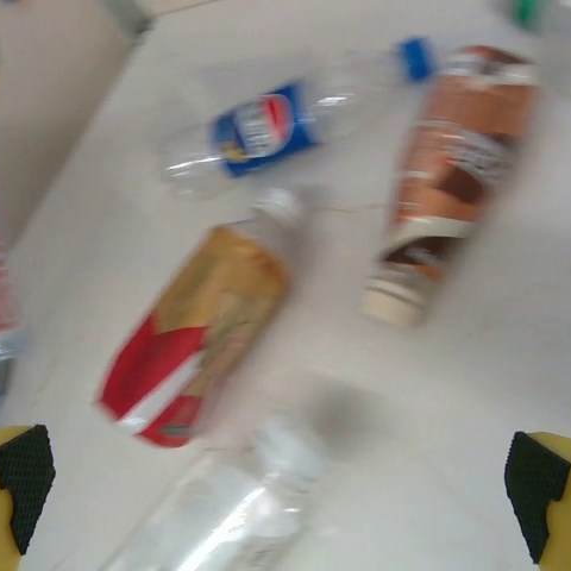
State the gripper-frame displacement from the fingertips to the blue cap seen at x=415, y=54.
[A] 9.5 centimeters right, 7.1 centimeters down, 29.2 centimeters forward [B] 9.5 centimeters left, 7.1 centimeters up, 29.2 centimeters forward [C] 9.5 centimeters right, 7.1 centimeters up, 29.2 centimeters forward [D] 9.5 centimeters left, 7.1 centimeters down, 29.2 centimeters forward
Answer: [C]
